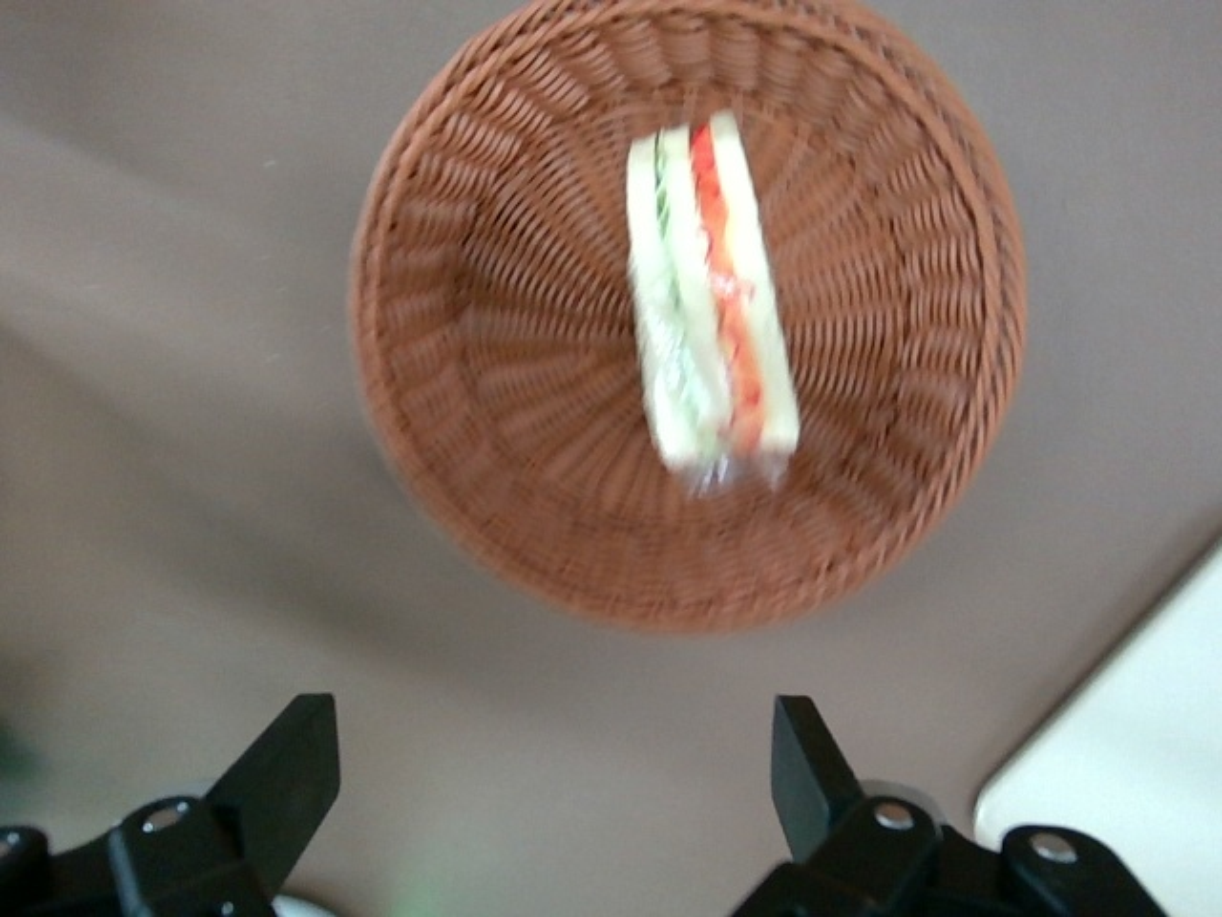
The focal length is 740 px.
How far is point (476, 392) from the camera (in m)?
0.390
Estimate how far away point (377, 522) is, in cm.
43.5
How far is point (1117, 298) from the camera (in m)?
0.349
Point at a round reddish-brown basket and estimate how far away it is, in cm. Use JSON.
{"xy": [461, 344], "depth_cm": 38.1}
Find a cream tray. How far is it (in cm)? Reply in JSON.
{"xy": [1127, 784], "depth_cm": 44.7}
